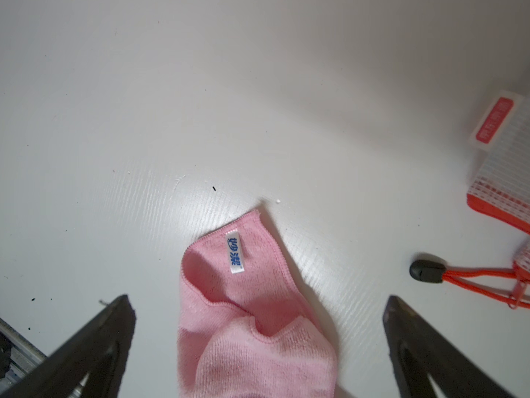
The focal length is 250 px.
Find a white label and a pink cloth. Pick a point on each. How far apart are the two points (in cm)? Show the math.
White label: at (233, 242), depth: about 19.8 cm
Pink cloth: at (255, 349), depth: about 18.6 cm
Offset in the image plane: about 7.4 cm
Depth offset = 19.8 - 18.6 = 1.2 cm
Distance = sqrt(offset in the image plane^2 + depth offset^2) = sqrt(7.4^2 + 1.2^2) = 7.5 cm
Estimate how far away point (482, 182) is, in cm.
14.5
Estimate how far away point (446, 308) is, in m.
0.169
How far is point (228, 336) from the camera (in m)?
0.187
